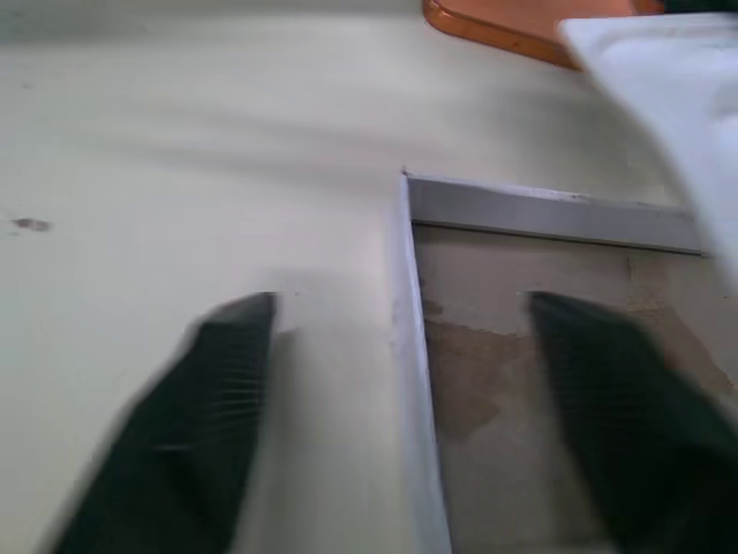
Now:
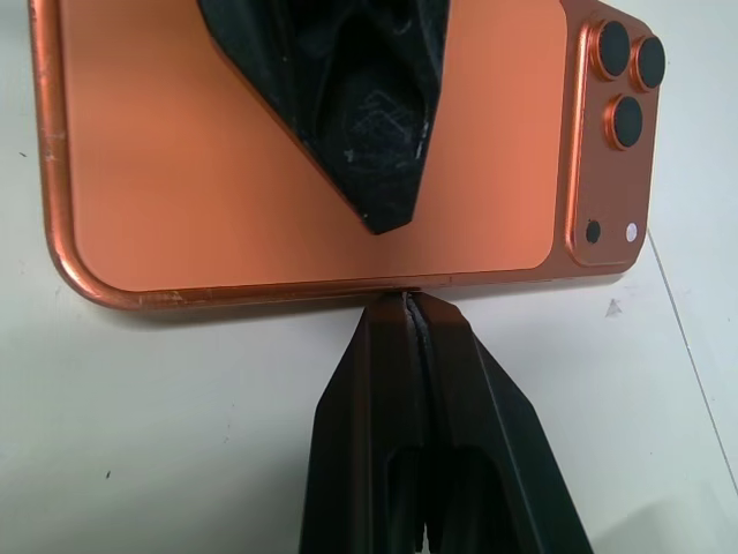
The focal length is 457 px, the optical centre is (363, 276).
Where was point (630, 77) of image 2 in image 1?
out of view
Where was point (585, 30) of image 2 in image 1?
out of view
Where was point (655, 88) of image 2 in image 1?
out of view
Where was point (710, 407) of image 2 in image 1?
out of view
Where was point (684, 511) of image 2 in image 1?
out of view
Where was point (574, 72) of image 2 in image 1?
out of view
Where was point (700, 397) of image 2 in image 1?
out of view
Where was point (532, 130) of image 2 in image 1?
out of view
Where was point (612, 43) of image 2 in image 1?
out of view
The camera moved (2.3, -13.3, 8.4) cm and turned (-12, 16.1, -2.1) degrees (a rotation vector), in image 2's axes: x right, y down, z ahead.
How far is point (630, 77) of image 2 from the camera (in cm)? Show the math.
Match in image 1: out of view, so can't triangulate
Depth by eye ≈ 12.9 cm
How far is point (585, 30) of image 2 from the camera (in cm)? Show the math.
Match in image 1: out of view, so can't triangulate
Depth by eye ≈ 11.9 cm
